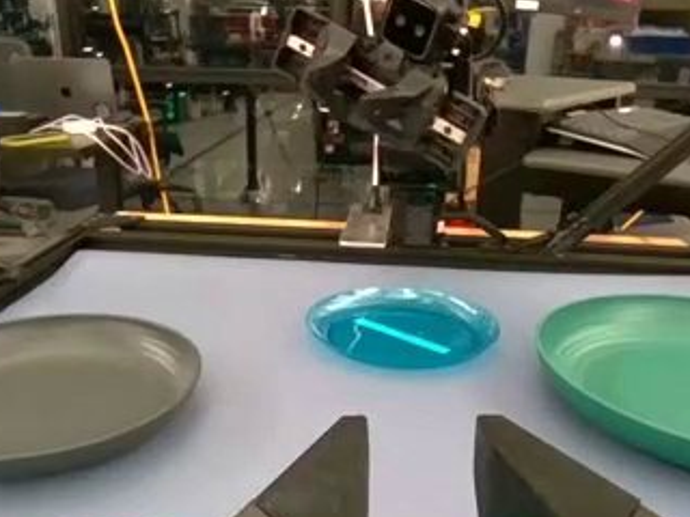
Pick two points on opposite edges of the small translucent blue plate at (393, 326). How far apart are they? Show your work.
Physical size ≈ 15.3 cm
Edges: (307, 320), (496, 336)
Size in pixels = sqrt((496 - 307)^2 + (336 - 320)^2) = 190 px
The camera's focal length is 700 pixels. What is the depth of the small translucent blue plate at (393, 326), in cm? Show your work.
Depth = focal length * physical size / size in pixels = 700 * 15.3 / 190 = 56.4 cm
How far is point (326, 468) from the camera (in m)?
0.08
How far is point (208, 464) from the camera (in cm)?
39.6
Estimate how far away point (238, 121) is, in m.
3.19
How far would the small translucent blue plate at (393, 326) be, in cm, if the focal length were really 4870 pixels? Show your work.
Depth = focal length * physical size / size in pixels = 4870 * 15.3 / 190 = 392.2 cm
